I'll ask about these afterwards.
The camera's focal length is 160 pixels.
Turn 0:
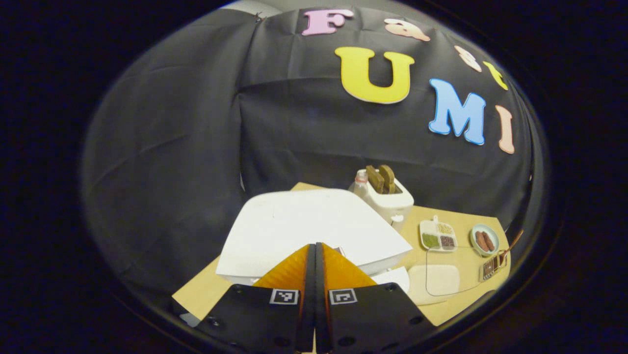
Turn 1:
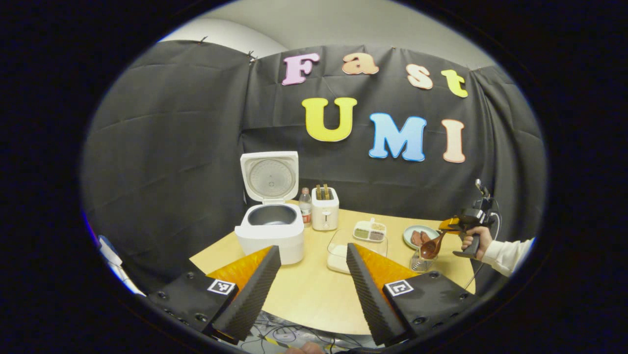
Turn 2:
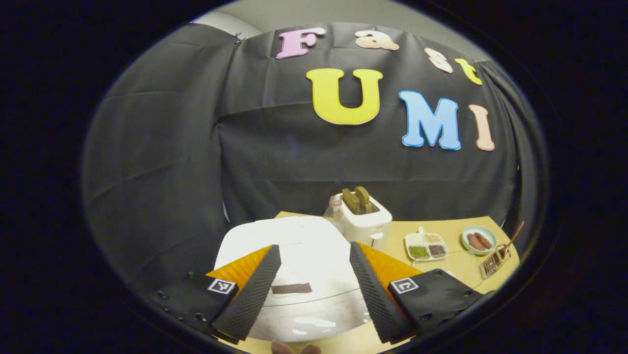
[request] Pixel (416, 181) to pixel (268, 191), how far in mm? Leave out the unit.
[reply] 775
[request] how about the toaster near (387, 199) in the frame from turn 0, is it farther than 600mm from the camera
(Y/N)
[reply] N
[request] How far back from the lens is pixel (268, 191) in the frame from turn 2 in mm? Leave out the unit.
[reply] 828
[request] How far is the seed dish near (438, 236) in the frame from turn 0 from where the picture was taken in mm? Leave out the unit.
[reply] 402
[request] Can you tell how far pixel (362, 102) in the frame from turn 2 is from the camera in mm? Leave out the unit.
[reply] 604
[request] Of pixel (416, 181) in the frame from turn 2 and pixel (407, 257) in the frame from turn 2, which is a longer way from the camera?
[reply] pixel (416, 181) in the frame from turn 2
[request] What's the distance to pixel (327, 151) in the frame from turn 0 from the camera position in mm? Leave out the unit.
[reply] 731
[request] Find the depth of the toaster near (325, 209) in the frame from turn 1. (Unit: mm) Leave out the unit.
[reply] 724
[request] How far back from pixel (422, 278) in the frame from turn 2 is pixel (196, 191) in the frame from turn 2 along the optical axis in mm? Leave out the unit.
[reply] 554
